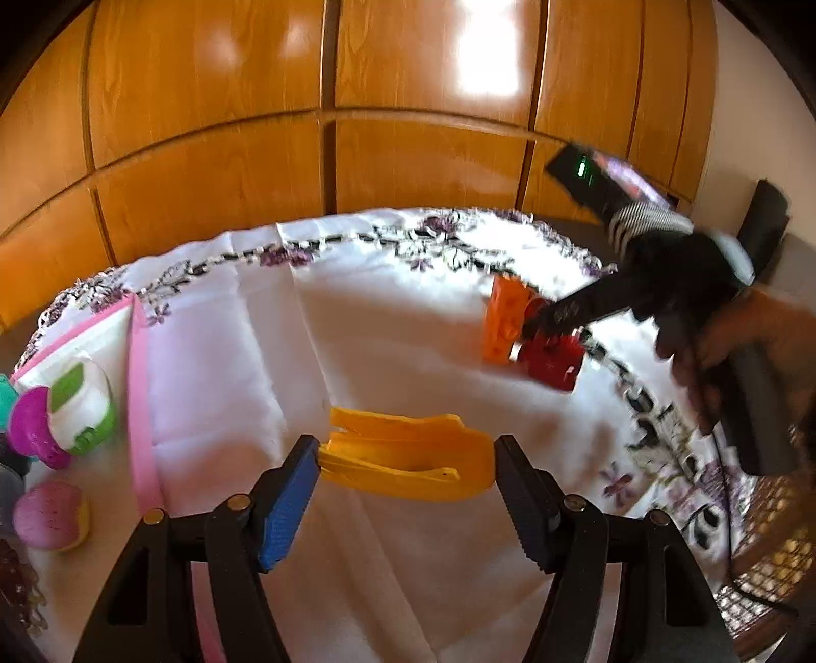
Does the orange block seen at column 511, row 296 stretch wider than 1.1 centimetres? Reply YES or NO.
YES
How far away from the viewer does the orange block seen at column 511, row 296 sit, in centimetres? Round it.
19
